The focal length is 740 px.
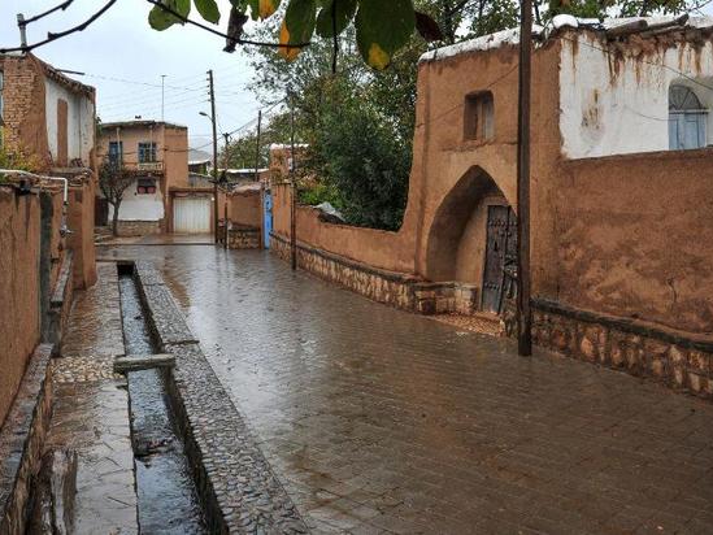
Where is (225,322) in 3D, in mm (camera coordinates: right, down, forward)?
(-2347, 988, 13175)

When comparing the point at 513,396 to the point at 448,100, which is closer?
the point at 513,396

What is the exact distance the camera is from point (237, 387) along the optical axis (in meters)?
8.55

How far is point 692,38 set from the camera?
11.1 metres

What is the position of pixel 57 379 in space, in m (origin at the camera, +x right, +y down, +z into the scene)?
(-3.66, 1.38, 9.03)

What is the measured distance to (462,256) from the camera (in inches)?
557

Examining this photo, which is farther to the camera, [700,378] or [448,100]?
[448,100]

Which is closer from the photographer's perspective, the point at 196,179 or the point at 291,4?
the point at 291,4

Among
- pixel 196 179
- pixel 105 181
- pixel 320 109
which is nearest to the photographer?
pixel 320 109

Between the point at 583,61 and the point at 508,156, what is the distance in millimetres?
1858

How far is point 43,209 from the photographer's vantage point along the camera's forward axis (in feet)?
32.8

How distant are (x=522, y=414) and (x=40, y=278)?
5974mm

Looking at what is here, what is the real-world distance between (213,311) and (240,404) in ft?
22.7

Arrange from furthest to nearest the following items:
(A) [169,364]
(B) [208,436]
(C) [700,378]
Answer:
(A) [169,364] > (C) [700,378] > (B) [208,436]

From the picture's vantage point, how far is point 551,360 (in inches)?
384

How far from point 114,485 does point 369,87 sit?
1628cm

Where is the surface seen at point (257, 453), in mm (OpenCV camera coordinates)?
(-801, 1512, 5972)

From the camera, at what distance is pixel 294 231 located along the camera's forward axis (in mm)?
23103

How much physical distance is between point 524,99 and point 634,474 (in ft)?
18.2

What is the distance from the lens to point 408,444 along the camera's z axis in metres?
6.40

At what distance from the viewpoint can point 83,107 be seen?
97.8 feet

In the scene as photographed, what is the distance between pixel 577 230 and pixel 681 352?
99.3 inches

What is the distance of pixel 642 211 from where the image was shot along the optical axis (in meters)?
8.77
